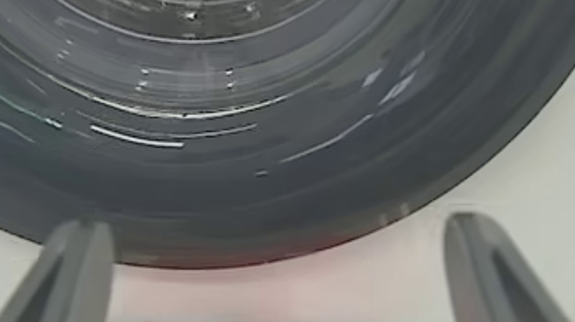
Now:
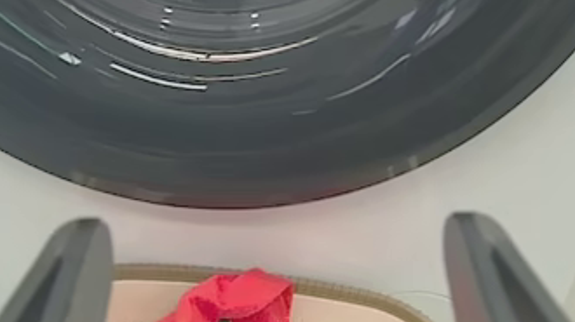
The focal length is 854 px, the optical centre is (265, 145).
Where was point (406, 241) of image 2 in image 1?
[402, 287]
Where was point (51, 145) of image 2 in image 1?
[36, 211]
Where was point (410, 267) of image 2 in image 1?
[407, 313]
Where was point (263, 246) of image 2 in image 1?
[256, 302]
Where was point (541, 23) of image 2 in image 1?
[520, 64]
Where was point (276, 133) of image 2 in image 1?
[261, 187]
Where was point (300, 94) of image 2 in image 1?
[284, 147]
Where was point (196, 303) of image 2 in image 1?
out of view
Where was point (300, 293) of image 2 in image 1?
out of view
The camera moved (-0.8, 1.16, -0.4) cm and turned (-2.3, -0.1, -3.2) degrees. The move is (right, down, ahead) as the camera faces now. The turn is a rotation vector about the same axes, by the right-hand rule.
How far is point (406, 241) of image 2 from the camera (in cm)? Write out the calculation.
Same point in image 1: (402, 287)
Lens distortion: small
Without the rotation = (402, 287) rotated by (2.3, 0.1, 3.2) degrees = (396, 259)
Shift in y = 259 - 241 = 18 px
Pixels from centre = 259 - 145 = 114 px
Depth = (focal length * move down - pixels from centre * move ahead) / shift = (854 * 1.16 - 114 * (-0.4)) / 18 = (990.64 - (-45.6)) / 18 = 1036.24 / 18 = 57.6 cm
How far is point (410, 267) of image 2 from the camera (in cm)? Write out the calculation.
Same point in image 1: (407, 313)
Lens distortion: small
Without the rotation = (407, 313) rotated by (2.3, 0.1, 3.2) degrees = (399, 285)
Shift in y = 285 - 267 = 18 px
Pixels from centre = 285 - 145 = 140 px
Depth = (focal length * move down - pixels from centre * move ahead) / shift = (854 * 1.16 - 140 * (-0.4)) / 18 = (990.64 - (-56)) / 18 = 1046.64 / 18 = 58.1 cm
